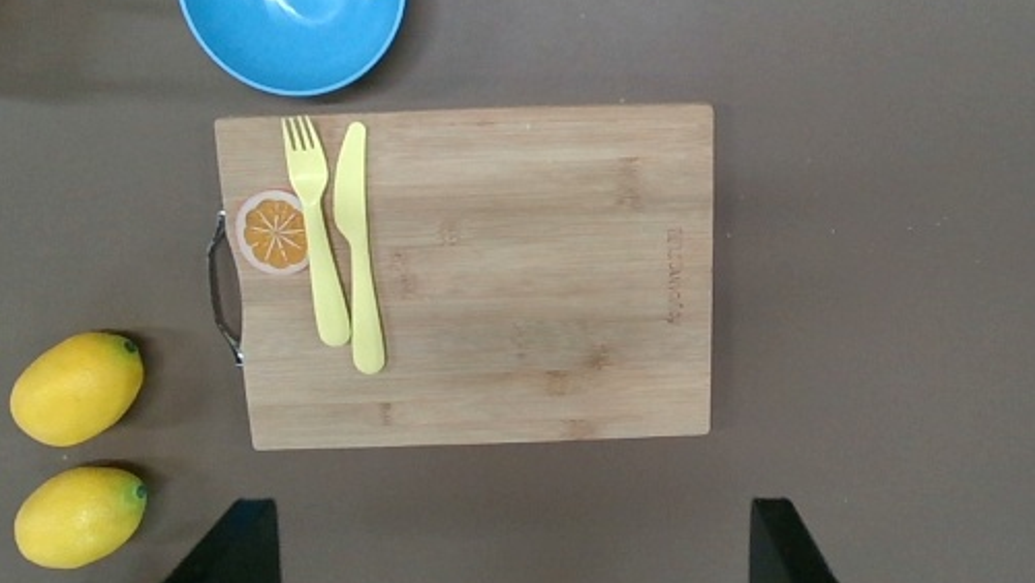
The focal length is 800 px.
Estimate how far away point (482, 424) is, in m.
0.57
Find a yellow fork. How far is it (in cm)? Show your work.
Pixel: (304, 154)
Edges: (298, 116), (340, 344)
Size in the image = sqrt((340 - 298)^2 + (344 - 116)^2) = 232 px
Real size: about 15.8 cm
Depth = focal length * real size / size in the image = 800 * 15.8 / 232 = 54.5 cm
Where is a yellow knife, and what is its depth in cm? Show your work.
Pixel: (350, 172)
Edges: (346, 133), (367, 372)
Size in the image = sqrt((367 - 346)^2 + (372 - 133)^2) = 240 px
Real size: about 16.6 cm
Depth = focal length * real size / size in the image = 800 * 16.6 / 240 = 55.3 cm
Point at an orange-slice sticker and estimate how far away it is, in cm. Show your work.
Pixel: (267, 226)
Edges: (271, 191), (271, 273)
Size in the image = 273 - 191 = 82 px
Real size: about 5.7 cm
Depth = focal length * real size / size in the image = 800 * 5.7 / 82 = 55.6 cm
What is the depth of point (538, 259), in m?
0.55
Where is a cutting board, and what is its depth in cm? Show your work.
Pixel: (544, 234)
Edges: (239, 283), (712, 269)
Size in the image = sqrt((712 - 239)^2 + (283 - 269)^2) = 473 px
Real size: about 32.7 cm
Depth = focal length * real size / size in the image = 800 * 32.7 / 473 = 55.3 cm
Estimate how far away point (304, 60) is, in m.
0.51
